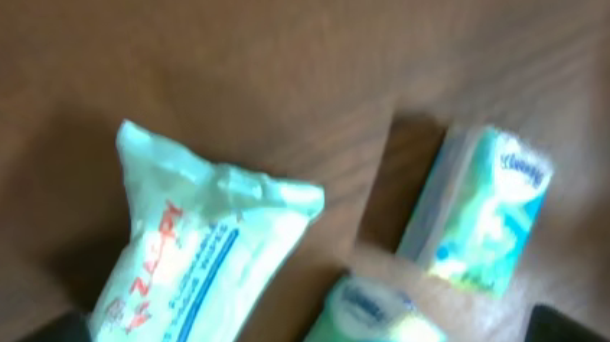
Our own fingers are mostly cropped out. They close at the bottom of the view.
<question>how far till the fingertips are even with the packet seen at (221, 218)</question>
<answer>0.069 m</answer>
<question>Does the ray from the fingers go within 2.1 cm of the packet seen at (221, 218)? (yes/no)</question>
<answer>no</answer>
